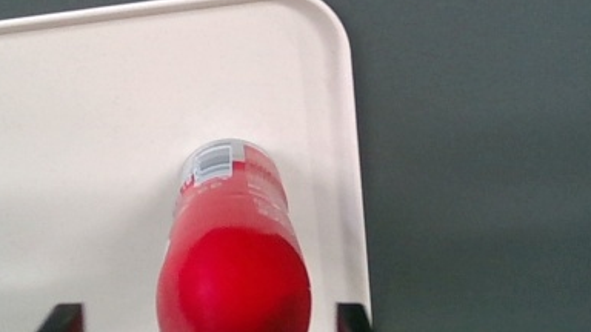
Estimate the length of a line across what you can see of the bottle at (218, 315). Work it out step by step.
Physical size: about 4.2 cm
Edges: (157, 315), (310, 315)
Size in pixels = 310 - 157 = 153 px
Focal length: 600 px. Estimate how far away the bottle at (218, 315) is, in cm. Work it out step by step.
Depth = focal length * physical size / size in pixels = 600 * 4.2 / 153 = 16.5 cm
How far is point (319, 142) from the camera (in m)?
0.294
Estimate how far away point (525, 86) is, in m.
0.295
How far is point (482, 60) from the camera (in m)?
0.291
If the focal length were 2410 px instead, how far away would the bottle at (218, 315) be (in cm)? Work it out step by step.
Depth = focal length * physical size / size in pixels = 2410 * 4.2 / 153 = 66.2 cm
